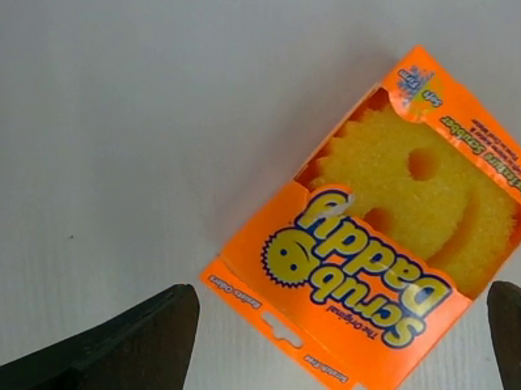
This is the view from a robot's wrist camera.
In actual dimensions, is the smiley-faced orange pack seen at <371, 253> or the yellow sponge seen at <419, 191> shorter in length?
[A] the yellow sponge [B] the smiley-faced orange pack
A
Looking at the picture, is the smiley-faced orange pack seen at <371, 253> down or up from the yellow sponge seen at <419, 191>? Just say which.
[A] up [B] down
B
